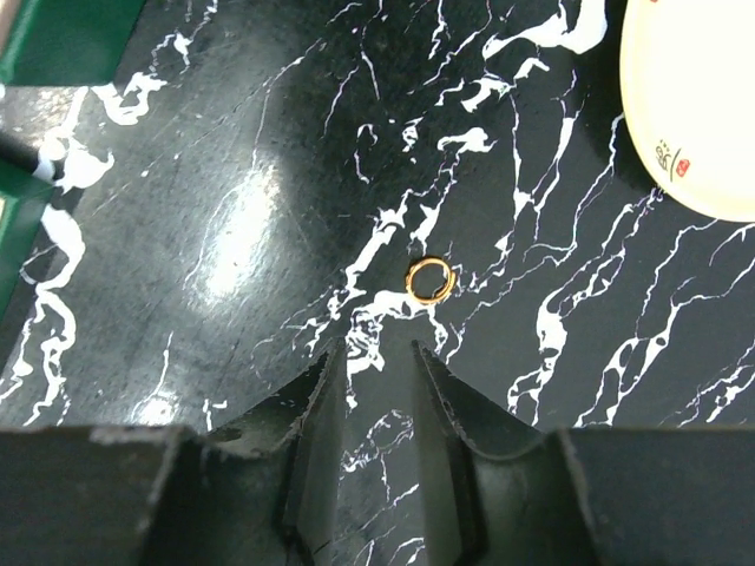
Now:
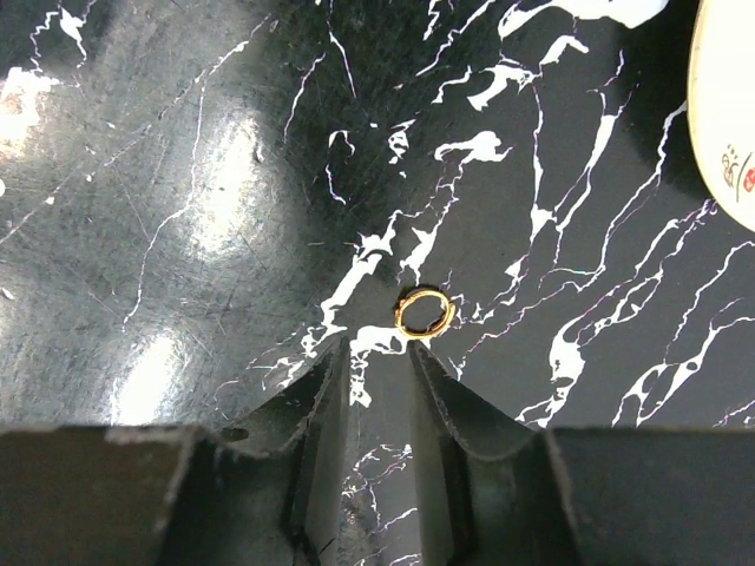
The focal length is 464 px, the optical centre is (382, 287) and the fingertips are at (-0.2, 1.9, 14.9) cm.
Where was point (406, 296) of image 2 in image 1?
[415, 264]
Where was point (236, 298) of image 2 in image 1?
[277, 262]
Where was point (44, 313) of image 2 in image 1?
[124, 269]
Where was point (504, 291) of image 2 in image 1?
[495, 263]
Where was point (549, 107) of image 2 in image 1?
[522, 111]
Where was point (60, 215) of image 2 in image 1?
[150, 185]
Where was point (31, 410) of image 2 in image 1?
[96, 362]
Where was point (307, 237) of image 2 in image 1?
[337, 210]
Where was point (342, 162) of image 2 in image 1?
[367, 149]
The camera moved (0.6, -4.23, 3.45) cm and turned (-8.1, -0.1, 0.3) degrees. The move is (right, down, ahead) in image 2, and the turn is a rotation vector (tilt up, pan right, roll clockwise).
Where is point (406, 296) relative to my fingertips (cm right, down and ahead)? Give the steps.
In image 1: (415, 264)
Lens distortion: small
Corrected for the turn = (415, 264) rotated by (8.1, 0.1, -0.3) degrees = (416, 197)
Parallax in y = 197 - 296 = -99 px
Pixels from centre = 197 - 287 = -90 px
Depth = (focal length * move down - pixels from centre * move ahead) / parallax = (464 * (-4.23) - (-90) * 3.45) / (-99) = (-1962.72 - (-310.5)) / (-99) = -1652.22 / (-99) = 16.7 cm
Right of the camera = (x - centre x) * depth / focal length = (406 - 382) * 16.7 / 464 = 0.9 cm
Down from the camera = (y - centre y) * depth / focal length = (296 - 287) * 16.7 / 464 = 0.3 cm
Offset = (right, down, depth) - fingertips = (0.9, 0.3, 16.7) - (-0.2, 1.9, 14.9) = (1.1, -1.6, 1.8) cm
Between the fingers? no
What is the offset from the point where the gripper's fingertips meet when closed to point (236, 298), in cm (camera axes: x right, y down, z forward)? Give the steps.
In image 1: (277, 262)
Lens distortion: small
Corrected for the turn = (277, 262) rotated by (8.1, 0.1, -0.3) degrees = (276, 196)
Parallax in y = 196 - 298 = -102 px
Pixels from centre = 196 - 287 = -91 px
Depth = (focal length * move down - pixels from centre * move ahead) / parallax = (464 * (-4.23) - (-91) * 3.45) / (-102) = (-1962.72 - (-313.95)) / (-102) = -1648.77 / (-102) = 16.2 cm
Right of the camera = (x - centre x) * depth / focal length = (236 - 382) * 16.2 / 464 = -5.1 cm
Down from the camera = (y - centre y) * depth / focal length = (298 - 287) * 16.2 / 464 = 0.4 cm
Offset = (right, down, depth) - fingertips = (-5.1, 0.4, 16.2) - (-0.2, 1.9, 14.9) = (-4.9, -1.5, 1.3) cm
Between the fingers? no
